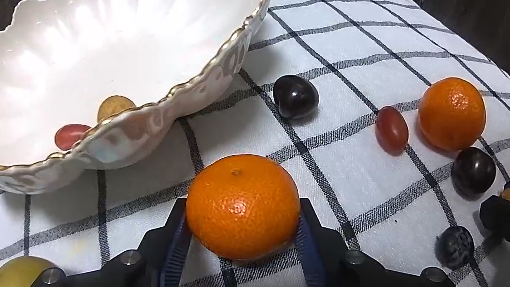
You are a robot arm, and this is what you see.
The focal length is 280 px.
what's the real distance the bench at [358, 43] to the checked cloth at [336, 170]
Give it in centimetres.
Roughly 12.5 centimetres.

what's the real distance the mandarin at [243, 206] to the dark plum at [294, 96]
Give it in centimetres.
Roughly 8.2 centimetres.

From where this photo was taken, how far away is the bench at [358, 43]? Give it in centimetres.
Looks like 21.0 centimetres.

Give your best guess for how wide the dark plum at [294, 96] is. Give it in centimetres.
Somewhere near 2.6 centimetres.

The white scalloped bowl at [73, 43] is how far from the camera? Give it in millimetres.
That's 247 millimetres.

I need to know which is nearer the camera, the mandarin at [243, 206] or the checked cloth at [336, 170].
I'd say the mandarin.

